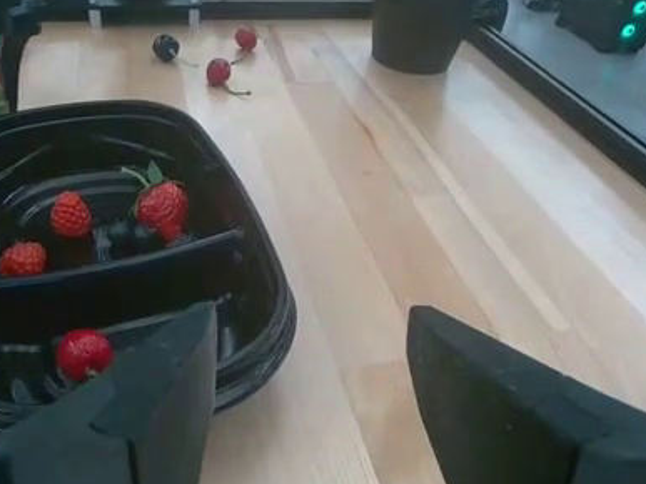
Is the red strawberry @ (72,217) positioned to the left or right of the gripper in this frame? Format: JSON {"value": "left"}
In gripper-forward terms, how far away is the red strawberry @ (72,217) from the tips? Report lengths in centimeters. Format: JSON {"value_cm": 21.0}
